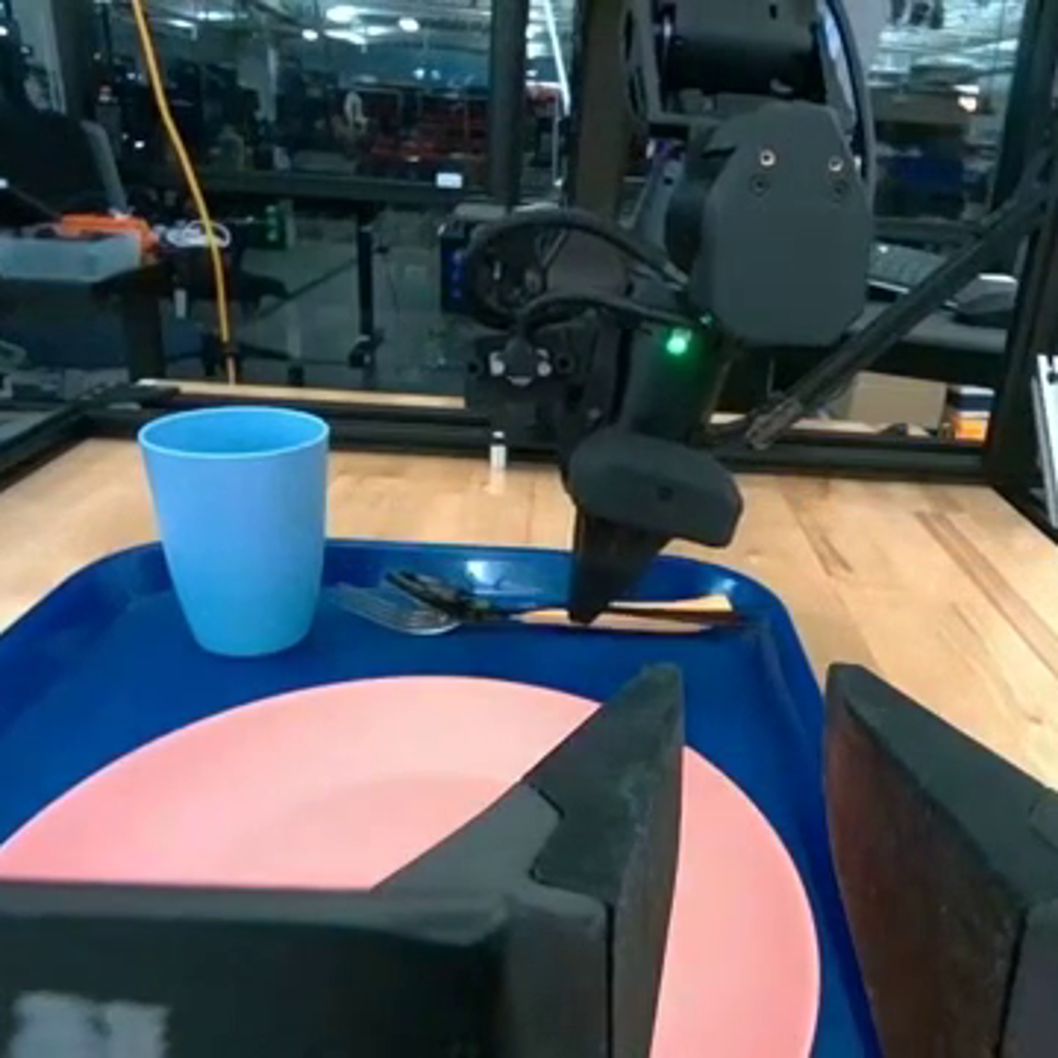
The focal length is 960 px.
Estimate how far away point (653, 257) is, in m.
0.369
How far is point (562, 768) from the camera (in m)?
0.077
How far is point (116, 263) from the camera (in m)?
1.915
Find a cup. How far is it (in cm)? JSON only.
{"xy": [204, 495], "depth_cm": 40.8}
